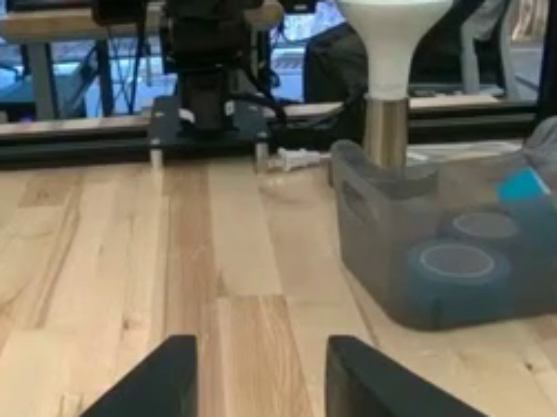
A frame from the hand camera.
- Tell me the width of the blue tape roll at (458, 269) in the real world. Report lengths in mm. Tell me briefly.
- The blue tape roll at (458, 269) is approximately 62 mm in width.
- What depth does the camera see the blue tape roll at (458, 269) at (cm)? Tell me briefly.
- In this image, the depth of the blue tape roll at (458, 269) is roughly 41.1 cm.
